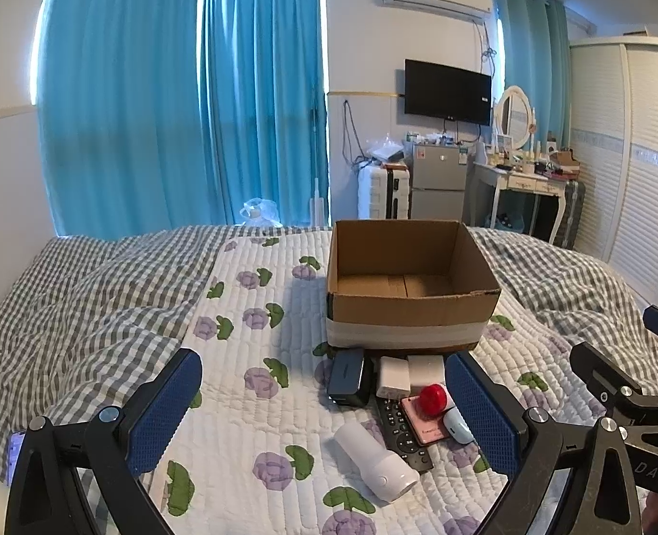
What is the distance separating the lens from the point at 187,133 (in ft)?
5.467

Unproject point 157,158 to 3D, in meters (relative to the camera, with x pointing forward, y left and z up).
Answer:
(1.318, 0.915, 0.588)

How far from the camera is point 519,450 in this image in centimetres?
5.4

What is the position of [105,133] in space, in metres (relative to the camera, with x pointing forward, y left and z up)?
(0.888, 0.943, 0.566)

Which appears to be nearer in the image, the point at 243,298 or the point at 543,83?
the point at 243,298

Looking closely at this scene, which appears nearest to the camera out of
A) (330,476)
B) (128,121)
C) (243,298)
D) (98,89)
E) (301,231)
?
(330,476)

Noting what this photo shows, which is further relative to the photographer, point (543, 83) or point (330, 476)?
point (543, 83)

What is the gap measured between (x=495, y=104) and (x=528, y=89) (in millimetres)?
409

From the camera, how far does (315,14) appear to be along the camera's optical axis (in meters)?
1.612

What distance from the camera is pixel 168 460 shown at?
0.722ft

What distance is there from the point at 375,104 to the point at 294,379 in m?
2.078

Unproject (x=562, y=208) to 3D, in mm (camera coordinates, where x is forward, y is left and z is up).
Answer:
(1759, -1837, 461)

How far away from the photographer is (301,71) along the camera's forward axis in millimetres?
1850

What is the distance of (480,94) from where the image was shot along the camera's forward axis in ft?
5.795

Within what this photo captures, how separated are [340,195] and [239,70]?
1.275 meters

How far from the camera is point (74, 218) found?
80.9 cm

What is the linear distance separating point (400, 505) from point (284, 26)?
2529mm

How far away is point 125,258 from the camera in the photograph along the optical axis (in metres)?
0.478

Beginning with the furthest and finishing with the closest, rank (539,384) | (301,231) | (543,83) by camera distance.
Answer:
1. (543,83)
2. (301,231)
3. (539,384)

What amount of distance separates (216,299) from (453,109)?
217.1 centimetres

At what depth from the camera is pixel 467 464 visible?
245mm

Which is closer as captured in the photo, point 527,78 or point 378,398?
point 378,398

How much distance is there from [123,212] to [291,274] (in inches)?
42.65
